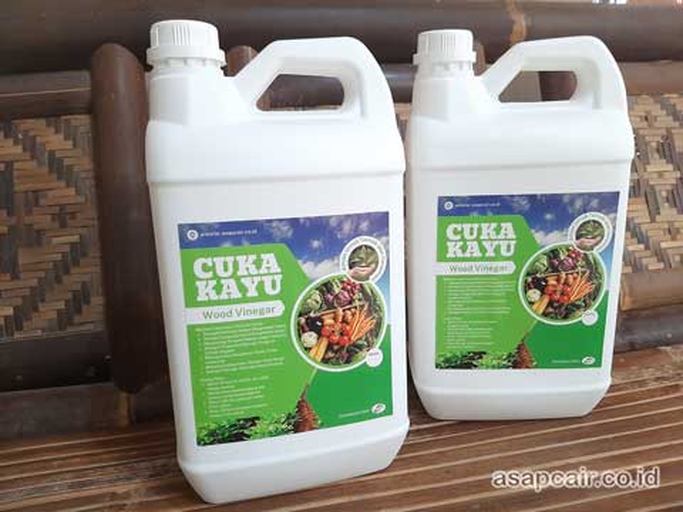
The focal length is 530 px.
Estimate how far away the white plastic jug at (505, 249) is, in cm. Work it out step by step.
Edges: (524, 41), (505, 418)
Real size ~ 34.7 cm
Size in the image = sqrt((524 - 505)**2 + (418 - 41)**2) = 377 px
Distance = focal length * real size / size in the image = 530 * 34.7 / 377 = 48.8 cm
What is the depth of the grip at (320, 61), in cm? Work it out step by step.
Edges: (227, 79), (386, 79)
Real size ~ 11.8 cm
Size in the image = 386 - 227 = 159 px
Distance = focal length * real size / size in the image = 530 * 11.8 / 159 = 39.3 cm
